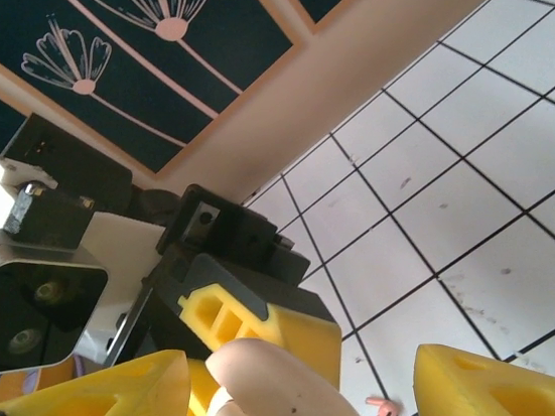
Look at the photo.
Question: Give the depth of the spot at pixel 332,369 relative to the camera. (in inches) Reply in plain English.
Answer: The scene depth at the spot at pixel 332,369 is 5.0 inches.

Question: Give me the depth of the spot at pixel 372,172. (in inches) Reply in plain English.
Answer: The camera is separated from the spot at pixel 372,172 by 20.3 inches.

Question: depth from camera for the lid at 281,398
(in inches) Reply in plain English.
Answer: Measured from the camera, the lid at 281,398 is 3.5 inches away.

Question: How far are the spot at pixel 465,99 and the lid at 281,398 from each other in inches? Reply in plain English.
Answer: The spot at pixel 465,99 and the lid at 281,398 sit about 19.1 inches from each other.

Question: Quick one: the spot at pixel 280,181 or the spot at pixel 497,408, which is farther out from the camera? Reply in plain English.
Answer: Of the spot at pixel 497,408 and the spot at pixel 280,181, the one farther from the camera is the spot at pixel 280,181.

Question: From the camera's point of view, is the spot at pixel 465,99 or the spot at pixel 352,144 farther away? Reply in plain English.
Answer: Between the spot at pixel 352,144 and the spot at pixel 465,99, the more distant from the lens is the spot at pixel 352,144.

